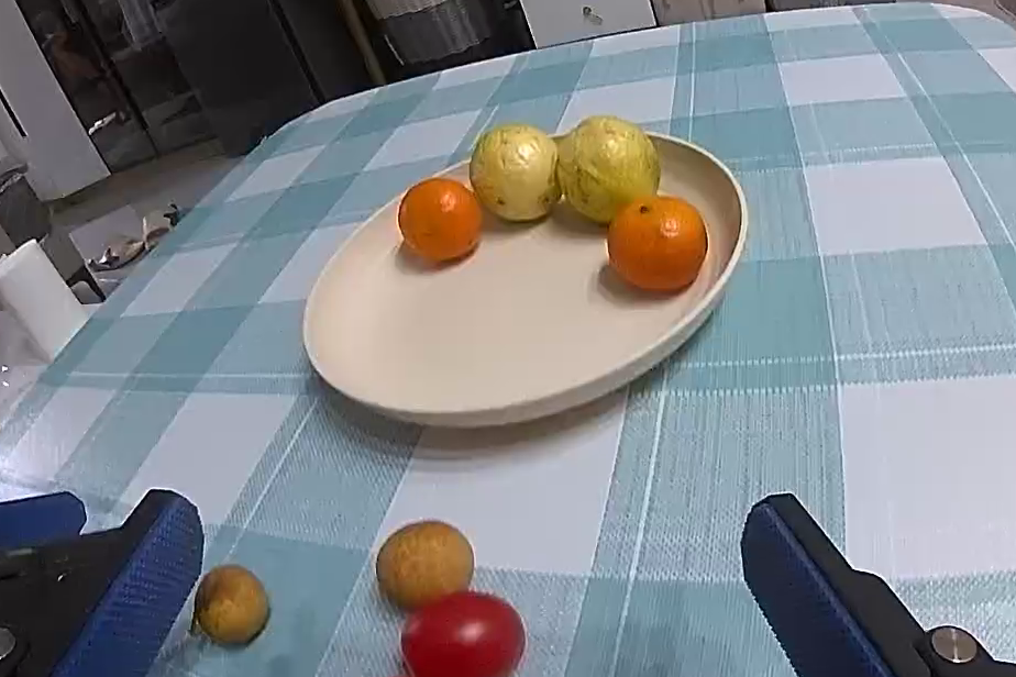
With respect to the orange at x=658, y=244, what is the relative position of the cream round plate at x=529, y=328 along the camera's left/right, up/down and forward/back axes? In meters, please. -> left by 0.046 meters / down by 0.031 meters / forward by 0.032 meters
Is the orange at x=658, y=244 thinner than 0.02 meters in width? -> no
